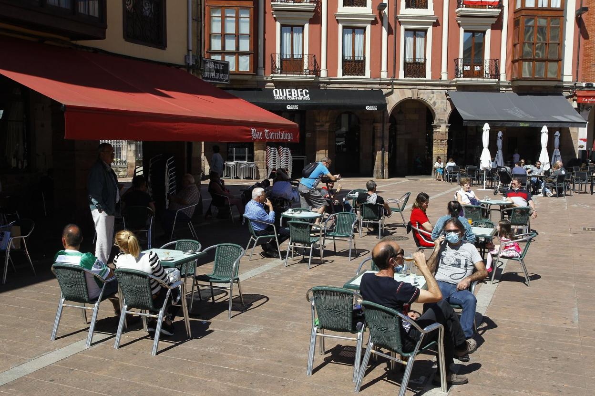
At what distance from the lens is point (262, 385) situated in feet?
16.5

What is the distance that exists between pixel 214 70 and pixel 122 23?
117 inches

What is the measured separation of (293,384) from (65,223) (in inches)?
287

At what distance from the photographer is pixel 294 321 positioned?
6.70 m

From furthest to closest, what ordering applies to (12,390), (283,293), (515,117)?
(515,117)
(283,293)
(12,390)

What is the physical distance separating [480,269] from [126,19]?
914cm

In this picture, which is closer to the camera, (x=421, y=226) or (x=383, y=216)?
(x=421, y=226)

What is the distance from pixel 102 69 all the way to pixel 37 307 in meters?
4.99

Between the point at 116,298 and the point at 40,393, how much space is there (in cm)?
187

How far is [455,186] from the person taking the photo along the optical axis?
2491 centimetres

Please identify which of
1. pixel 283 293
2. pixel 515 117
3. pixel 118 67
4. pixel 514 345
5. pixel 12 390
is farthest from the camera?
pixel 515 117

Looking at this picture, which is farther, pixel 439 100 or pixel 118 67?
pixel 439 100

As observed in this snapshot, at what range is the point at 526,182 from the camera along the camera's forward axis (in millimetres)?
19359

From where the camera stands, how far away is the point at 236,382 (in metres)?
5.05

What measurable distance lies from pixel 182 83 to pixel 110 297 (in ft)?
23.6

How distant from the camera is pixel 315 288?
5141 mm

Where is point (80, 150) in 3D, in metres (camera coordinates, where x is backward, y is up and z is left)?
(-11.14, 0.87, 3.99)

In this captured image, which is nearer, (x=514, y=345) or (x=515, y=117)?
(x=514, y=345)

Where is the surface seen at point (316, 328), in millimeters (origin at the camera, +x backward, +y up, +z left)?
(-5398, -1159, -168)

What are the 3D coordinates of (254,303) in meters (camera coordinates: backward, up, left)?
(-7.41, -1.29, 0.53)

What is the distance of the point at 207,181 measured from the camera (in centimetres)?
2609

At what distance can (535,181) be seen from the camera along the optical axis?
2156 centimetres

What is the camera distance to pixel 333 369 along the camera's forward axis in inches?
214
